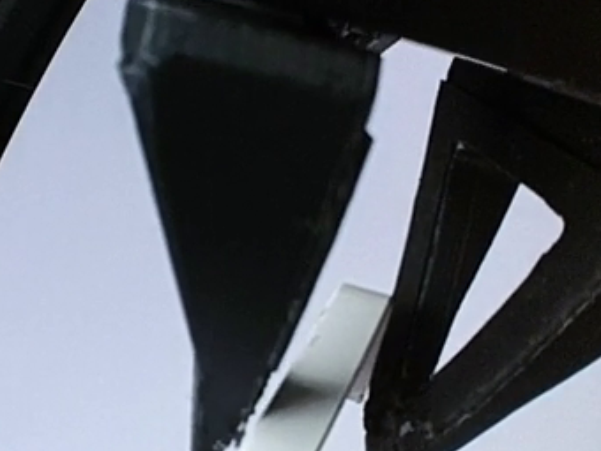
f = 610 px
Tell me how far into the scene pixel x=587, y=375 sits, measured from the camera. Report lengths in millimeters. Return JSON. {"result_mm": 541}
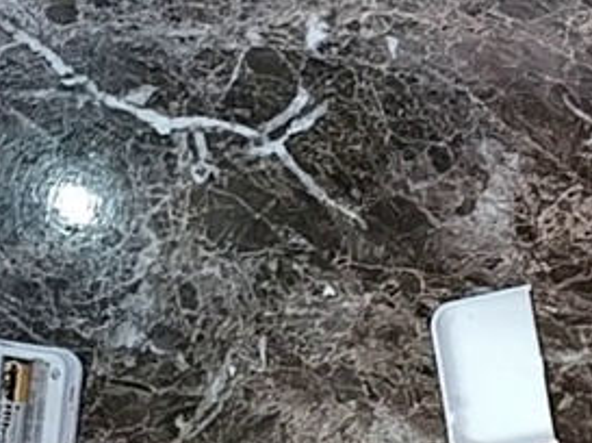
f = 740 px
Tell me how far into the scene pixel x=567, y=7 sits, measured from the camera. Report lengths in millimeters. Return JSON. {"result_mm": 271}
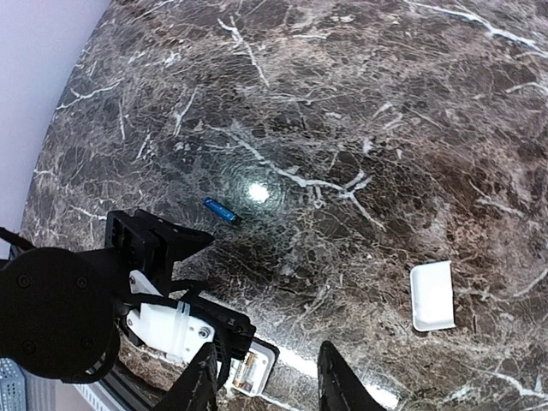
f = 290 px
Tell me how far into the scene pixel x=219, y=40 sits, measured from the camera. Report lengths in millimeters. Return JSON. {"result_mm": 358}
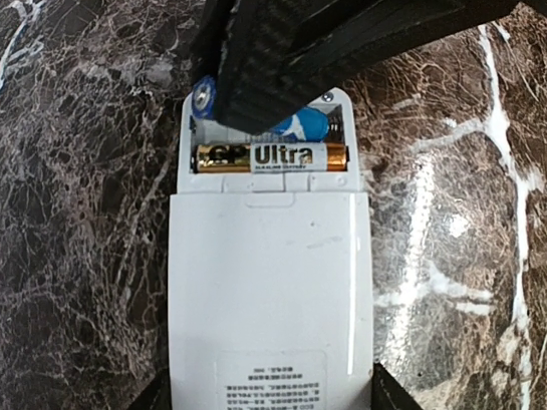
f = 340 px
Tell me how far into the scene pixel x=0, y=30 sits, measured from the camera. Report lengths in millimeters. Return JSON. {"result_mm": 121}
